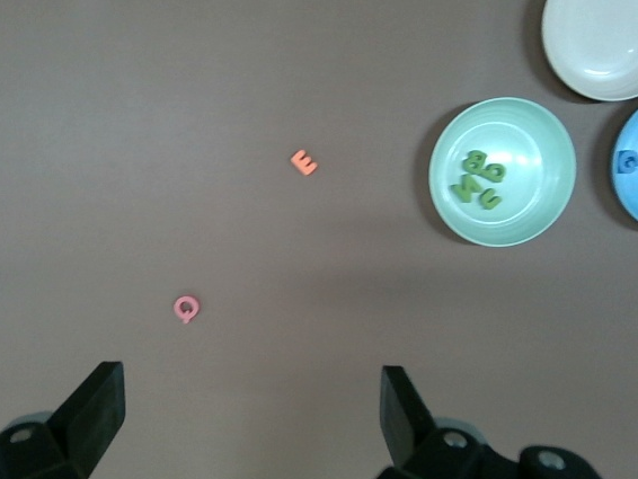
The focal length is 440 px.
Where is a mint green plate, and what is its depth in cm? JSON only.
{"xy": [504, 157], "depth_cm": 59.8}
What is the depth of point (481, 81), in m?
0.591
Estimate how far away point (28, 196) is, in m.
0.589
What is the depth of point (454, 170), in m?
0.597
